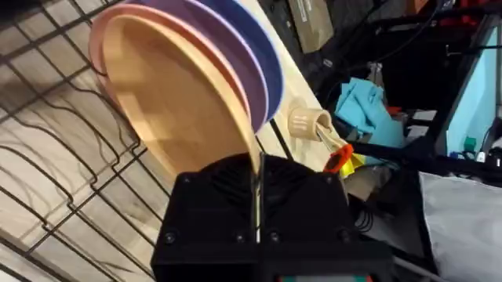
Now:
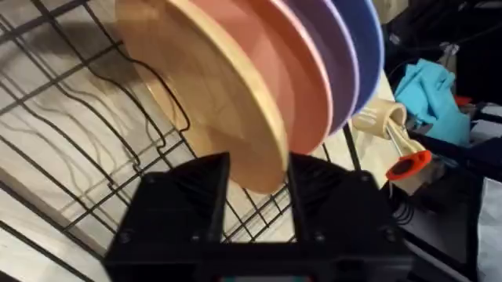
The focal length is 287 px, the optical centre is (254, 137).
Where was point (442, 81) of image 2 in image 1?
[373, 94]
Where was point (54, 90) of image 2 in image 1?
[10, 122]
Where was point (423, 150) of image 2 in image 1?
[346, 144]
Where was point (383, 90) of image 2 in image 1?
[310, 100]
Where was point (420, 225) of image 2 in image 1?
[382, 231]
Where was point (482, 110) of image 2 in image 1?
[413, 117]
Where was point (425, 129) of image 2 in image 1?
[366, 138]
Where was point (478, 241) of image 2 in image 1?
[428, 232]
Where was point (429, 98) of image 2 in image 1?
[365, 110]
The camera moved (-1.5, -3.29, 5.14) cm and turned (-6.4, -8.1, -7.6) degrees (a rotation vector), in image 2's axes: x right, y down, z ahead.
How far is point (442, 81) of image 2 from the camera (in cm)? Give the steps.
Same point in image 1: (373, 94)
Lens distortion: small
With the camera's turn undone = (373, 94) rotated by (6.4, 8.1, 7.6) degrees = (435, 77)
Disparity in x = 435 - 442 = -7 px, too small to triangulate
Depth by eye: about 166.0 cm
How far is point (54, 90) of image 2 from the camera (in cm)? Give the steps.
Same point in image 1: (10, 122)
Lens distortion: small
With the camera's turn undone = (10, 122) rotated by (6.4, 8.1, 7.6) degrees = (75, 66)
Disparity in y = 66 - 90 = -24 px
Pixels from centre = 66 - 137 = -71 px
Depth = (focal length * move down - pixels from centre * move ahead) / disparity = (287 * (-3.29) - (-71) * 5.14) / (-24) = (-944.23 - (-364.94)) / (-24) = -579.29 / (-24) = 24.1 cm
